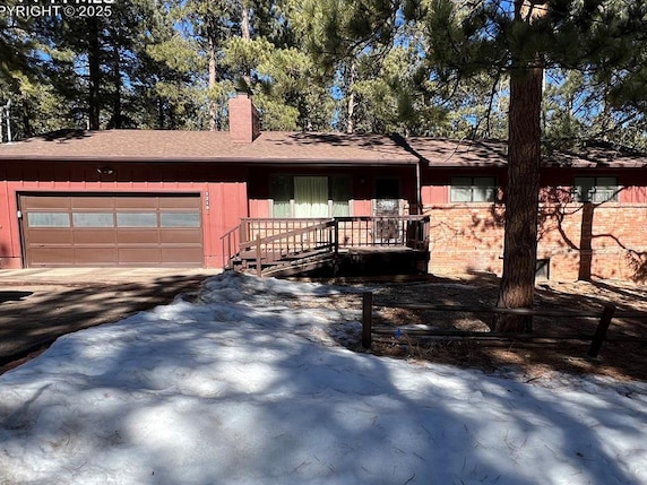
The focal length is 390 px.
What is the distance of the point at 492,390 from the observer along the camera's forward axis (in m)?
3.58

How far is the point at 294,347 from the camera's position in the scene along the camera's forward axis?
13.7 feet

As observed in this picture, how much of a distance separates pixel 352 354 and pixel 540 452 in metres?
2.03

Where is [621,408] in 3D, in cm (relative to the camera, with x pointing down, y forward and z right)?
(146, 335, 263)

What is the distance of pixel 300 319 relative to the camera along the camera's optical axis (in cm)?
571

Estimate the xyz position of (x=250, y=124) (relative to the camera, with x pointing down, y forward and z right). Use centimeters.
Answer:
(-364, 1224, -225)

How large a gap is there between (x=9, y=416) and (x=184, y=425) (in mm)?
955

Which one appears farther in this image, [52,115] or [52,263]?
[52,115]

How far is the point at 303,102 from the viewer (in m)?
22.1

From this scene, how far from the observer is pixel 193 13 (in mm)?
17674

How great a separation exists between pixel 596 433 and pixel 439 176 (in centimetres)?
930

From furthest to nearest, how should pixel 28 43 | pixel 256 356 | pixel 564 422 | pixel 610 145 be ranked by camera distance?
1. pixel 610 145
2. pixel 28 43
3. pixel 256 356
4. pixel 564 422

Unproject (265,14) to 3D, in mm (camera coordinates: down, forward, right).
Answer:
(-10646, 18482, -2694)

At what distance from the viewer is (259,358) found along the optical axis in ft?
12.1

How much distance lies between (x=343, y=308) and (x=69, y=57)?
1543 cm

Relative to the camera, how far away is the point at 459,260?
11108mm

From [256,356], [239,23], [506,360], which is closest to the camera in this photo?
[256,356]

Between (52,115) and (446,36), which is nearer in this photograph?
(446,36)

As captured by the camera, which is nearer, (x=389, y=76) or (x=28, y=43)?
(x=389, y=76)

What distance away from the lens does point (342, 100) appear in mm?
23448

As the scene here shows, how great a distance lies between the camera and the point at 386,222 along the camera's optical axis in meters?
11.6

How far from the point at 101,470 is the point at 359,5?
228 inches

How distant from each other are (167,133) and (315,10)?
901 centimetres
